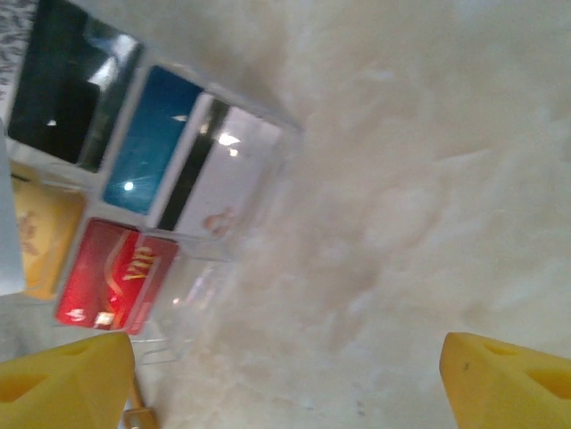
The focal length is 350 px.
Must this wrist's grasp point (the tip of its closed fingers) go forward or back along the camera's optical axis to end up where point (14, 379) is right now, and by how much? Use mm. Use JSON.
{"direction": "back", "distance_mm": 23}

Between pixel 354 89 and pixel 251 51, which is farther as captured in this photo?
pixel 251 51

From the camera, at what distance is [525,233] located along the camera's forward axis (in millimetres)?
137

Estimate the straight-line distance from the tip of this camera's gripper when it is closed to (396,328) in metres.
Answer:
0.091

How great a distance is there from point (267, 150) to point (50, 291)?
18.7 centimetres

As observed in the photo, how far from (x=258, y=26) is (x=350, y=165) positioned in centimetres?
12.5

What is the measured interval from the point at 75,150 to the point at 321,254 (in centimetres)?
16.0

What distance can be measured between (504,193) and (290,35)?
0.510ft

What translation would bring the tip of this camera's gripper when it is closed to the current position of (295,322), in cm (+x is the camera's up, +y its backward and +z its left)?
(-2.5, -11.0, -0.5)

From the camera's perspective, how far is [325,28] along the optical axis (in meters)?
0.202

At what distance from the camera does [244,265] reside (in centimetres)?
23.1

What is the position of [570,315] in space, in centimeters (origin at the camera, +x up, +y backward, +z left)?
(-3.5, -12.7, -10.4)

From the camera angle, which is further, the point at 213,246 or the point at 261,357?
the point at 213,246

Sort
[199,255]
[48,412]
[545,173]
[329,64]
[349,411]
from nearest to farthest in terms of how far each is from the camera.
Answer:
[48,412] → [545,173] → [349,411] → [329,64] → [199,255]

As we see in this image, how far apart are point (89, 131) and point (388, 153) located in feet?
0.562

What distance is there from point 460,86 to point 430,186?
0.046 meters

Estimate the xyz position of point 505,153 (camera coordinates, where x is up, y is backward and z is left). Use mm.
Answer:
(27, -143, -90)

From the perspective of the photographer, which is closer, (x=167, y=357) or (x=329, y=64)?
(x=329, y=64)

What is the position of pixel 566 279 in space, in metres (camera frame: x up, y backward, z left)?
(-0.022, -0.128, -0.104)

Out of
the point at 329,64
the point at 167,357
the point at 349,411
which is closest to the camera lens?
the point at 349,411

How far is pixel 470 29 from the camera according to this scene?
0.154 meters

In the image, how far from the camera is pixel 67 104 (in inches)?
7.84

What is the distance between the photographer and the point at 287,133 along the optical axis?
0.694 feet

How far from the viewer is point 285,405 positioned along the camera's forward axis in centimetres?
20.3

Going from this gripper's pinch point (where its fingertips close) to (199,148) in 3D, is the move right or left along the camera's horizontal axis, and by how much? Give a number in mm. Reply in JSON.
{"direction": "left", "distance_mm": 49}

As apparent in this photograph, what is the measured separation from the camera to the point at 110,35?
0.187 m

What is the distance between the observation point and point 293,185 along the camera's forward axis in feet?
0.689
